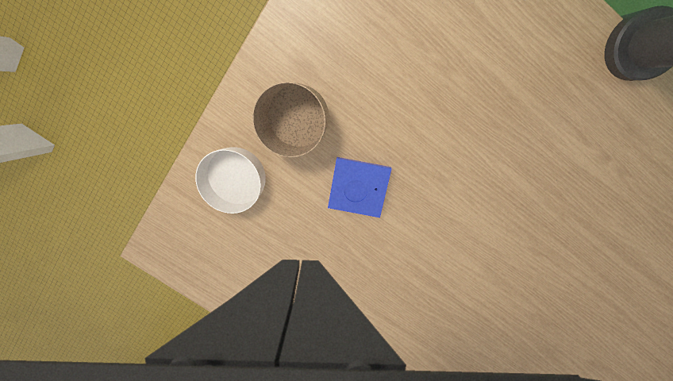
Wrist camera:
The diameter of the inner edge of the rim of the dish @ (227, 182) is 10.1 cm.
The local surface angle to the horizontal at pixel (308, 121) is 0°.
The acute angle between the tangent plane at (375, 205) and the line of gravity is 90°.
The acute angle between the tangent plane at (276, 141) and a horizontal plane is 87°.
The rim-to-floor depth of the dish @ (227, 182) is 3.4 cm.
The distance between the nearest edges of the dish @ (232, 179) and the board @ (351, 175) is 10.8 cm.
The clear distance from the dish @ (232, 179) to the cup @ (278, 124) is 4.5 cm.
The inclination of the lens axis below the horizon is 72°.
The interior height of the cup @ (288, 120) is 7.0 cm.
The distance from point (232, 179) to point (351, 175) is 19.7 cm.
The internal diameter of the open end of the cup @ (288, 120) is 9.6 cm.
